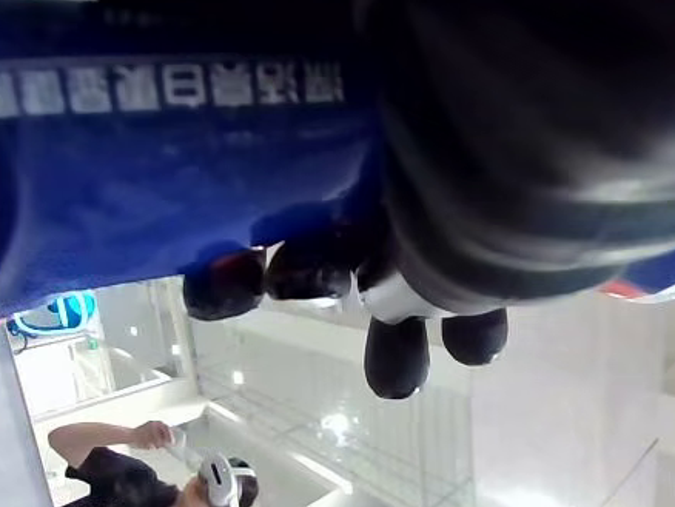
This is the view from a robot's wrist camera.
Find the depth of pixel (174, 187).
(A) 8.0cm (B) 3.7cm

A

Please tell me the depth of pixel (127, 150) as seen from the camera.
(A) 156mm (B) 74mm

B

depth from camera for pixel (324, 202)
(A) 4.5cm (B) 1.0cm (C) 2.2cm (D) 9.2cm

D

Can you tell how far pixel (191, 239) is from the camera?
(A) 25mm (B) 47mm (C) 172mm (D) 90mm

D

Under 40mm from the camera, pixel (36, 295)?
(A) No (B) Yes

A

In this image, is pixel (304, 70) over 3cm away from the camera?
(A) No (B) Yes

B

